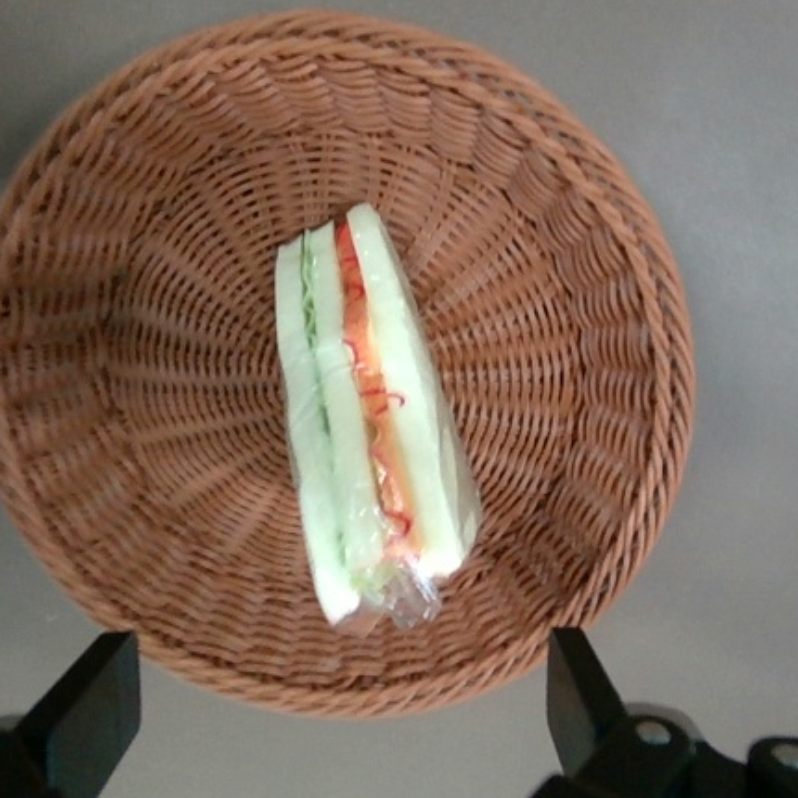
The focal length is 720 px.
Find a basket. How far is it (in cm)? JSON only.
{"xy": [125, 366], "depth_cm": 32.9}
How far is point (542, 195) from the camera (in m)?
0.28
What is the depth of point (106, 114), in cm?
25.9
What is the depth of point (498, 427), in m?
0.33
